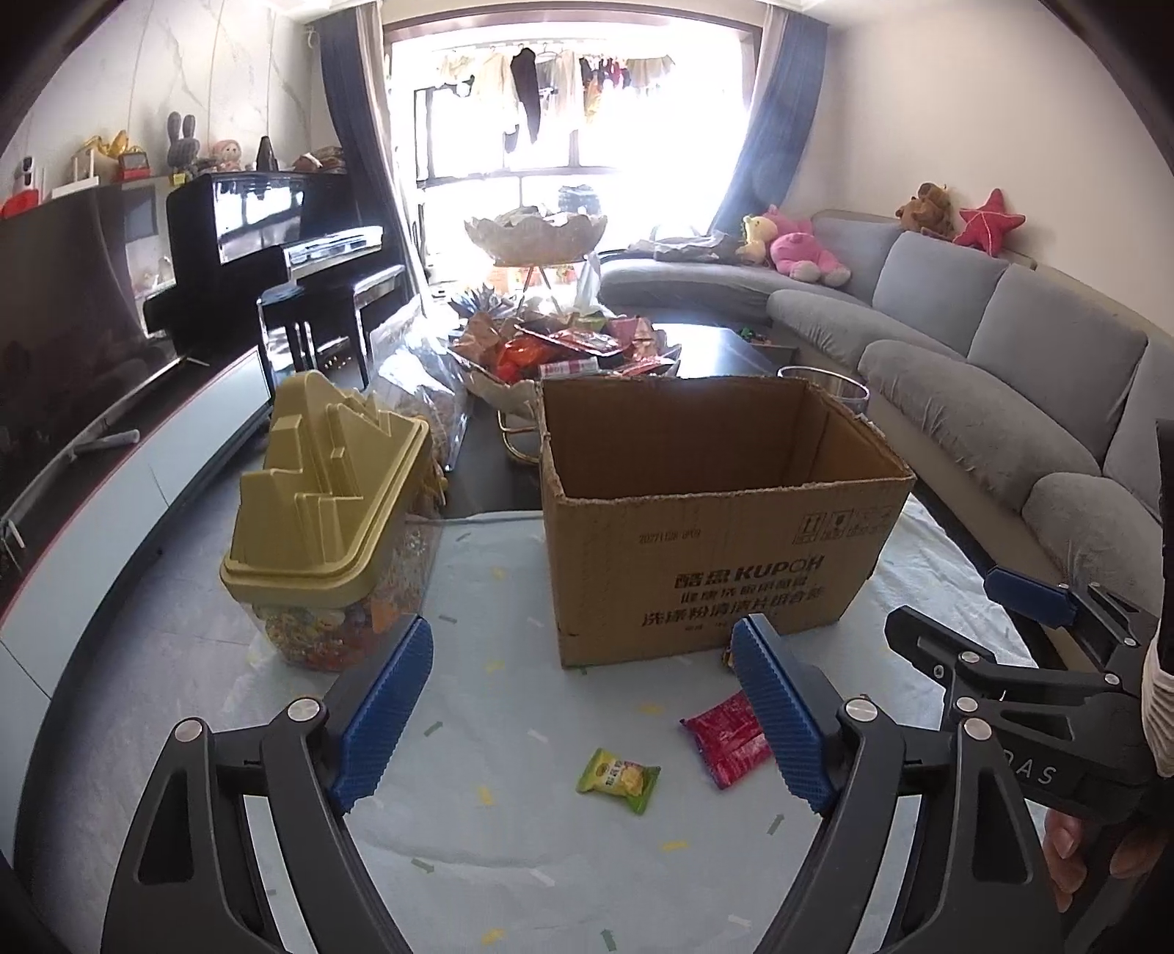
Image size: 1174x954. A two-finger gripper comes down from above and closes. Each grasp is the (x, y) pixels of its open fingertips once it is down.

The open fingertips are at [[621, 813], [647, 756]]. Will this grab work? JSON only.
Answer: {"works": true}

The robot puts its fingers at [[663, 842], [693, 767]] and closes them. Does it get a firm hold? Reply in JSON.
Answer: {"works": false, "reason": "misses"}

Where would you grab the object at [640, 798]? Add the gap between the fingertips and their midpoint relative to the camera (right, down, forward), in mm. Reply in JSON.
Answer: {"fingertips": [[602, 812], [638, 746]], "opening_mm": 50, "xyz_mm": [24, 166, 231]}

